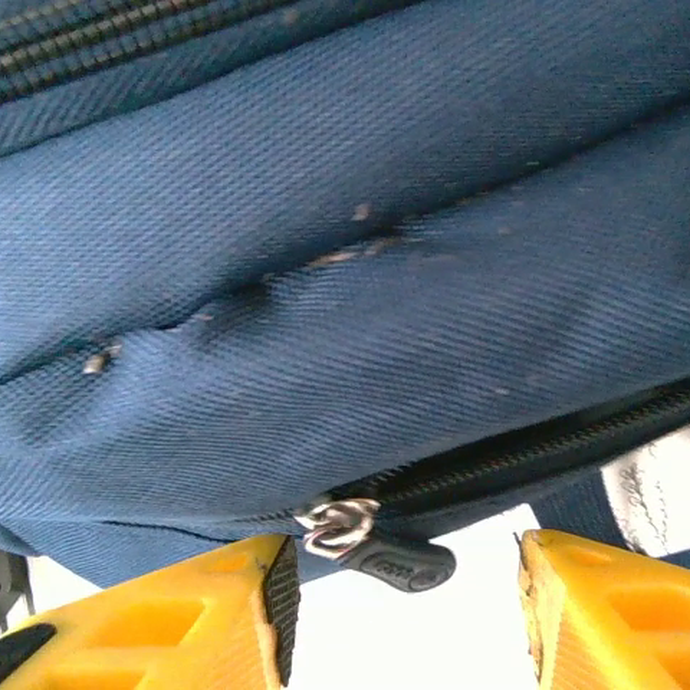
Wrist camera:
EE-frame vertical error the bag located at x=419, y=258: Up by 53 mm.
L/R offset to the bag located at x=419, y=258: Right by 1 mm.
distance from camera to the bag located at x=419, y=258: 66 mm.
